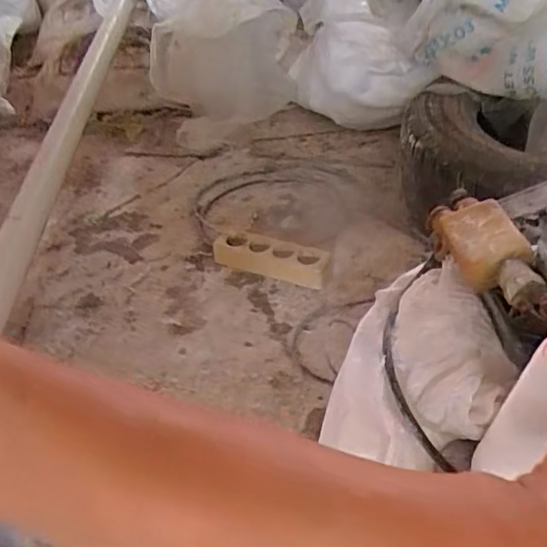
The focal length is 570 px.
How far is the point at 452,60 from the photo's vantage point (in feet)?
3.669

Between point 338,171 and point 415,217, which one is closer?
point 415,217

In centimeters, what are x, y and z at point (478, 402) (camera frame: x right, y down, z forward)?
(12.2, 7.7, 34.0)

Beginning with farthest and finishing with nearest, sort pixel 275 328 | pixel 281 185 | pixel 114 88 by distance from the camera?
pixel 114 88, pixel 281 185, pixel 275 328

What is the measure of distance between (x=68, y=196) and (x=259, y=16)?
67.1 centimetres

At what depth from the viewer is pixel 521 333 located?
34.7 cm

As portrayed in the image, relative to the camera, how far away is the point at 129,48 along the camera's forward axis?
1.599m

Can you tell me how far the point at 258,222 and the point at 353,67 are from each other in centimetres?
43.8

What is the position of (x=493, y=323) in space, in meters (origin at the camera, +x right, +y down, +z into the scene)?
(0.146, 0.033, 0.376)

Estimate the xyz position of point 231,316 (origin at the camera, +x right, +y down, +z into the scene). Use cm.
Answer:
(-6.7, 6.8, 90.6)

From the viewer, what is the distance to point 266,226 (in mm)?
1073

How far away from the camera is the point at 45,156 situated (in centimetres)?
107.3

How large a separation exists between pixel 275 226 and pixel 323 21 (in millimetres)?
505

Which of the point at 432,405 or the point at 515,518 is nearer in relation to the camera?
the point at 515,518

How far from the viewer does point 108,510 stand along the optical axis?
23.1 centimetres

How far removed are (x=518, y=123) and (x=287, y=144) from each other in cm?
57.3

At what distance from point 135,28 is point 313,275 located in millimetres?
1101

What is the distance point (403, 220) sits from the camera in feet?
3.441

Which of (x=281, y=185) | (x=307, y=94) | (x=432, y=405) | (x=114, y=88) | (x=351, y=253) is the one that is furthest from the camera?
(x=114, y=88)

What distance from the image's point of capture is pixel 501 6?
103.9 cm

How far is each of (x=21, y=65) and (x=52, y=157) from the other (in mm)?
977

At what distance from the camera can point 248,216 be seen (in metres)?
1.125

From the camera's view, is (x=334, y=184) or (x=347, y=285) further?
(x=334, y=184)
